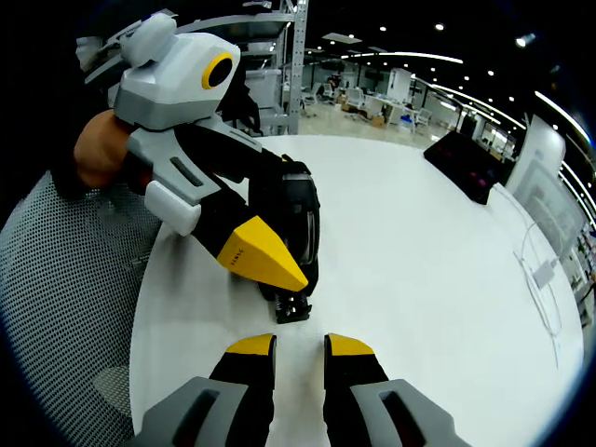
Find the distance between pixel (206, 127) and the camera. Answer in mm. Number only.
126
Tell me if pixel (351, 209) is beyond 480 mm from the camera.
no
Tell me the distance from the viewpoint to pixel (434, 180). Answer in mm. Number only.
340
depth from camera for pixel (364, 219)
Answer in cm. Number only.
22.8
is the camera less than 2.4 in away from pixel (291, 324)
no
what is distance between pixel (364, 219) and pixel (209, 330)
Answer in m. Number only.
0.200
